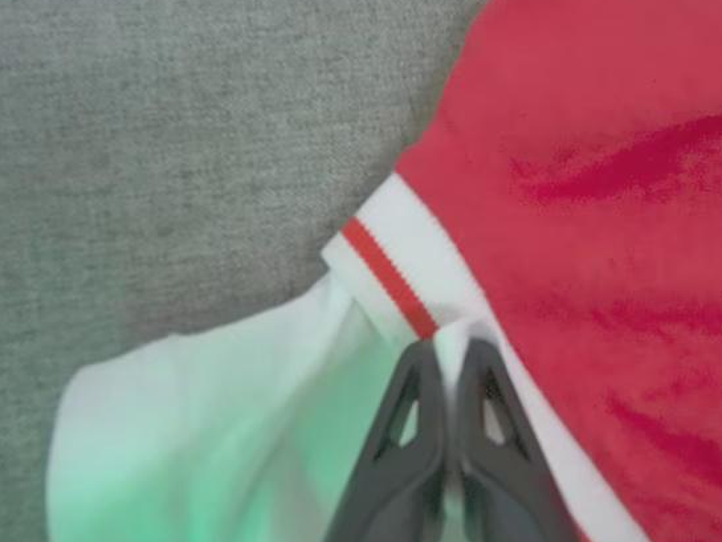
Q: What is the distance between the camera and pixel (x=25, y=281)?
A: approx. 0.134 meters
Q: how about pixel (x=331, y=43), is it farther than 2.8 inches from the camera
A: yes
